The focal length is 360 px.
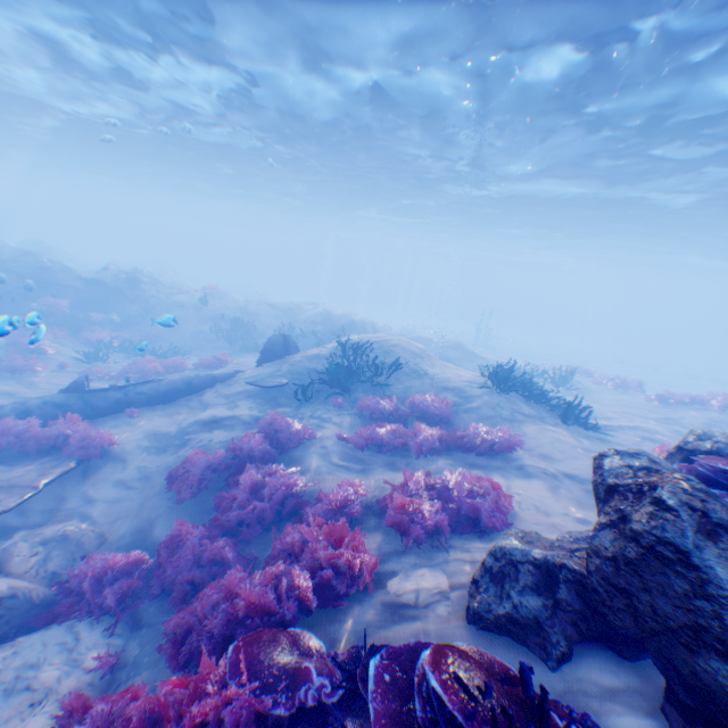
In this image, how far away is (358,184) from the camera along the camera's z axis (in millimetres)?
29391

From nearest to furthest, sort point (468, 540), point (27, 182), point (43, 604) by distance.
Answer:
point (468, 540) < point (43, 604) < point (27, 182)

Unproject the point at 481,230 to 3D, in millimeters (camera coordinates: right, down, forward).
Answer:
(13402, -15215, 41438)

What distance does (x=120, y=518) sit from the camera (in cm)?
762

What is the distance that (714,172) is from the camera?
17.6 metres

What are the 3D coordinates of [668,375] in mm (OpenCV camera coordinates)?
(32549, 1278, 38938)

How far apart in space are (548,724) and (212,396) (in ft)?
37.0

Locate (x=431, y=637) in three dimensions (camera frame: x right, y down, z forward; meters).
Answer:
(0.72, 2.89, 3.85)

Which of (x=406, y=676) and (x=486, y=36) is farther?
(x=486, y=36)

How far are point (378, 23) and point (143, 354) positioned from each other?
16796mm

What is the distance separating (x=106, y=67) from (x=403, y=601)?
22.8 meters

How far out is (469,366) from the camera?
20.7 m

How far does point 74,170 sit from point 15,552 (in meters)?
49.5

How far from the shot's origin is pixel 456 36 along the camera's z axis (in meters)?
10.9

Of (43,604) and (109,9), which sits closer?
(43,604)

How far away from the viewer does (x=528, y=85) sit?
42.1 feet

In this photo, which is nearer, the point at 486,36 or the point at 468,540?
the point at 468,540

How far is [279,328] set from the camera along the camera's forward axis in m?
22.3

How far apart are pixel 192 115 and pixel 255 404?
60.6 ft

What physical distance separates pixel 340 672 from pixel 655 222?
36.0 m

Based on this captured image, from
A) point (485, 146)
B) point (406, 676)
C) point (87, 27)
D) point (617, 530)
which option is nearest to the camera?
point (406, 676)

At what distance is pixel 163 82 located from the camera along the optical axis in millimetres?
16547

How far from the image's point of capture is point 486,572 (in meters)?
4.10
